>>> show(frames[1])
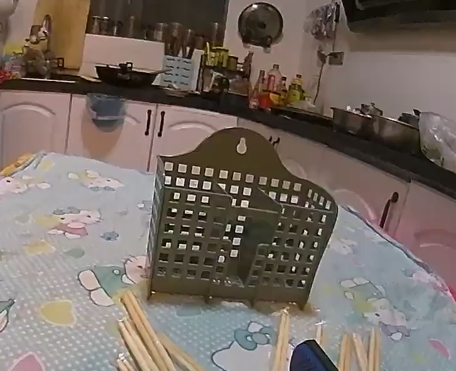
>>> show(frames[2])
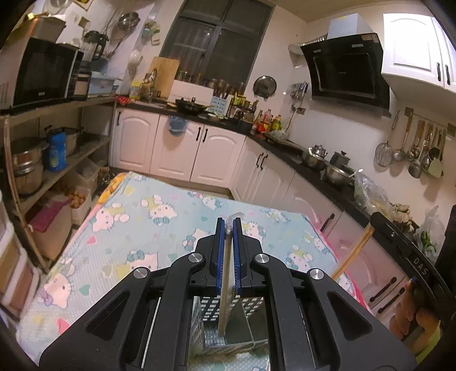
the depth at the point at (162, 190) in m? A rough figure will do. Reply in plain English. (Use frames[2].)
Around 0.56 meters.

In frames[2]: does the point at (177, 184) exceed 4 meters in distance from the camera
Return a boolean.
False

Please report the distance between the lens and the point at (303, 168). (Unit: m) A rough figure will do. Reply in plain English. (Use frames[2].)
Approximately 0.86 meters.

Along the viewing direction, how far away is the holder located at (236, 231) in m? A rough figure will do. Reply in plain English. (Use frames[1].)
About 0.36 meters.

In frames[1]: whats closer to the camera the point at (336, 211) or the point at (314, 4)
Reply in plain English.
The point at (336, 211) sits closer.

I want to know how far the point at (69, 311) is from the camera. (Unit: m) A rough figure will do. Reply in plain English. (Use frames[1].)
Depth: 0.28 meters.

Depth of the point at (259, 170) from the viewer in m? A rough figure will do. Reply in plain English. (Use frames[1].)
Somewhere near 0.42 meters.

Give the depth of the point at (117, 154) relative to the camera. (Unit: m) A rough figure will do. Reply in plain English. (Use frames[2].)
That's 1.39 meters.

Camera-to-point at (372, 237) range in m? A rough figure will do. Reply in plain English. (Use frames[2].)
I'd estimate 0.44 meters.

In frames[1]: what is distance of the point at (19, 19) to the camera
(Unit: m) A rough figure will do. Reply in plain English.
1.92 meters, roughly.

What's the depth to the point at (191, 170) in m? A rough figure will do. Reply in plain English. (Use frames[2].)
Around 1.66 meters.

